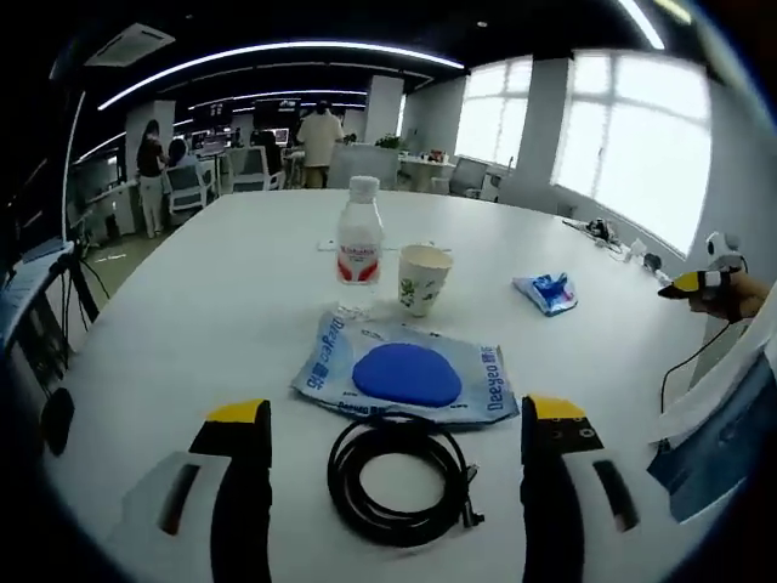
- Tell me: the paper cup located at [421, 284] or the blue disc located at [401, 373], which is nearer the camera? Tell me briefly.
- the blue disc
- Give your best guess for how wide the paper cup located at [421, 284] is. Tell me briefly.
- Probably around 5.8 cm.
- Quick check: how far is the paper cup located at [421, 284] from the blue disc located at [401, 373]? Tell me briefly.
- roughly 11.6 cm
